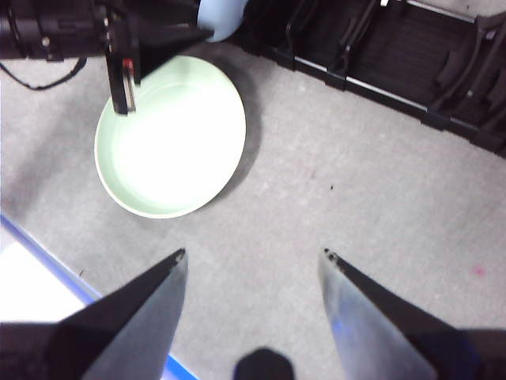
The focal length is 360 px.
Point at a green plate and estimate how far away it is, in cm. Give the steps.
Pixel: (166, 157)
Opposite edges: (103, 185), (239, 99)
Span in the image = sqrt((239 - 103)**2 + (185 - 99)**2) = 161 px
Physical span ~ 19.5 cm
Depth = focal length * physical span / span in the image = 360 * 19.5 / 161 = 43.6 cm
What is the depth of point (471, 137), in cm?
35.6
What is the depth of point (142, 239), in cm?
44.2
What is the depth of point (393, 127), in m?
0.384
